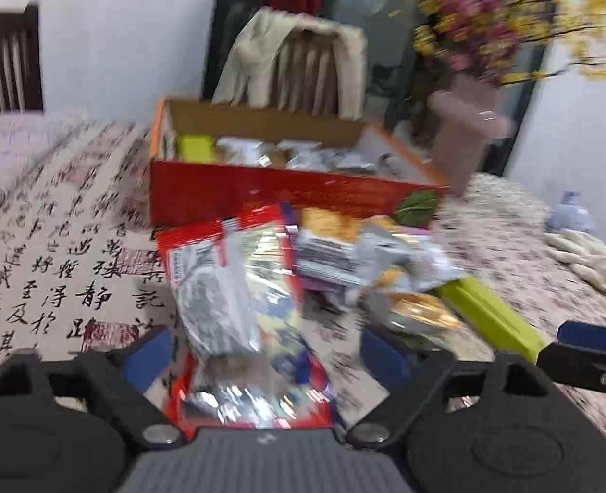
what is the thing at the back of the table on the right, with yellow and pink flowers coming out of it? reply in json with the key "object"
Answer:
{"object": "vase"}
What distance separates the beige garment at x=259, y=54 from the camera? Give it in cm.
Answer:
102.6 cm
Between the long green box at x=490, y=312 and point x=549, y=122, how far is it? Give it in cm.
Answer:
271.2 cm
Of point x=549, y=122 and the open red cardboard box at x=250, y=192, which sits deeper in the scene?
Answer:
point x=549, y=122
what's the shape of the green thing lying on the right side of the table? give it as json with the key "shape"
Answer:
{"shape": "long rectangular box"}
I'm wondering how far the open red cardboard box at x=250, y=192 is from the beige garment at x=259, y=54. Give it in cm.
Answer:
91.1 cm
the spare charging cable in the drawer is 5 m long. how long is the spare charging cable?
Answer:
5 m
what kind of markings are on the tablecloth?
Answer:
dark chinese-style characters and reddish patches
